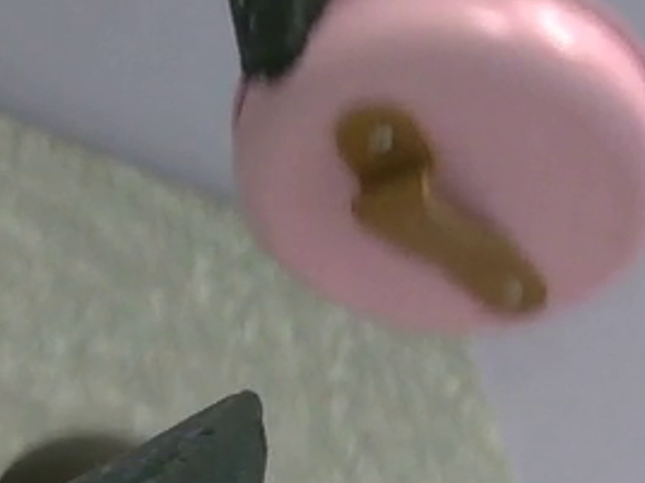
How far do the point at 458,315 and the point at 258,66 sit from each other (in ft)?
0.287

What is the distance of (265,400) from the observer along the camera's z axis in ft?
2.362

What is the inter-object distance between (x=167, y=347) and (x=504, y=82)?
1.746 feet

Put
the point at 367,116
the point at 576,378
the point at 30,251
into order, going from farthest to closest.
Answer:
the point at 576,378, the point at 30,251, the point at 367,116

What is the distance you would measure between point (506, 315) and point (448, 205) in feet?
0.153

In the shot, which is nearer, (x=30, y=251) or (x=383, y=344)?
(x=30, y=251)

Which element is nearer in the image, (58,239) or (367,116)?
(367,116)

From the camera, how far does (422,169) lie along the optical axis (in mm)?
210

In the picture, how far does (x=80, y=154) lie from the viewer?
783 millimetres

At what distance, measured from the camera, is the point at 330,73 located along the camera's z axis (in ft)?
0.676

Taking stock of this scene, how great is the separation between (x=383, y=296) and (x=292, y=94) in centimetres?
6.6

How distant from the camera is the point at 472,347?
95.0 cm

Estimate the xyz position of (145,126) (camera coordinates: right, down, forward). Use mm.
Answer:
(-140, -93, 822)

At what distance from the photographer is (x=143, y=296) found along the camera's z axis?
718 mm

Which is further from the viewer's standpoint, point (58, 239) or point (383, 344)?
point (383, 344)

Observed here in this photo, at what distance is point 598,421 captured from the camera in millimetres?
794

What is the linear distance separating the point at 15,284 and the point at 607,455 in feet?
1.560

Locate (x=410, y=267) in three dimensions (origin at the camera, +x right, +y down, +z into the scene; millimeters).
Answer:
(22, 7, 239)

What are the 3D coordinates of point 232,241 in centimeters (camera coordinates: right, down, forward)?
(-7.3, 0.1, 82.7)

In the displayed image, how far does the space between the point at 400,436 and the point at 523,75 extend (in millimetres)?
622

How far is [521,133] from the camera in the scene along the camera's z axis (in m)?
0.205

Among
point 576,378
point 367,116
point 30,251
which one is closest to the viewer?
point 367,116

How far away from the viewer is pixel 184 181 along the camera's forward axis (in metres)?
0.843
